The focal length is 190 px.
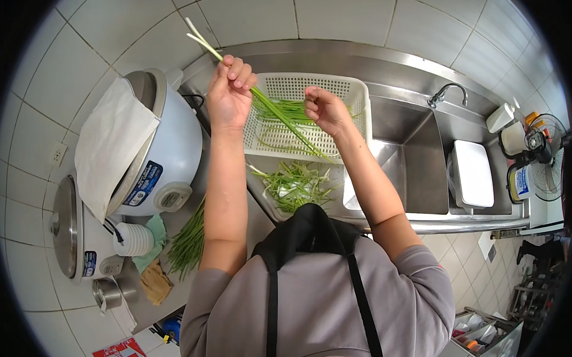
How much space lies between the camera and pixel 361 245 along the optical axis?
0.844ft

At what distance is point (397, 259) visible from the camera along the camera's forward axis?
242 millimetres

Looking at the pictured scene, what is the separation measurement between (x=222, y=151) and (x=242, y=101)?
0.278ft

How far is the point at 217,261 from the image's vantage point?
28.0cm

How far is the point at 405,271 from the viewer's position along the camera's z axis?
0.212m

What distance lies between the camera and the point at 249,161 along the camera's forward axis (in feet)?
2.043

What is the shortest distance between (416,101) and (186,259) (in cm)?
101.2

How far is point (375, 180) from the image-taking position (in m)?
0.335

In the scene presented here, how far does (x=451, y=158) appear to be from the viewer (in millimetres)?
782

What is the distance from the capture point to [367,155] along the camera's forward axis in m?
0.341

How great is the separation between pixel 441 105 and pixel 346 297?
2.753 ft

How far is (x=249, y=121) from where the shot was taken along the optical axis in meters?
0.597

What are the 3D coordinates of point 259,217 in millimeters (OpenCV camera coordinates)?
(-76, 109, 525)

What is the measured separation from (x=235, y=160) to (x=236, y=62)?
6.05 inches

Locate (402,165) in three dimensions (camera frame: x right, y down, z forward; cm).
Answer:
(62.2, -7.6, 87.8)

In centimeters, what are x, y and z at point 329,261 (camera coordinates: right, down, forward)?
(6.1, 11.7, 24.7)

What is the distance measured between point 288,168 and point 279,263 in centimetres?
35.3

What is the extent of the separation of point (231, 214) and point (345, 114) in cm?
27.5
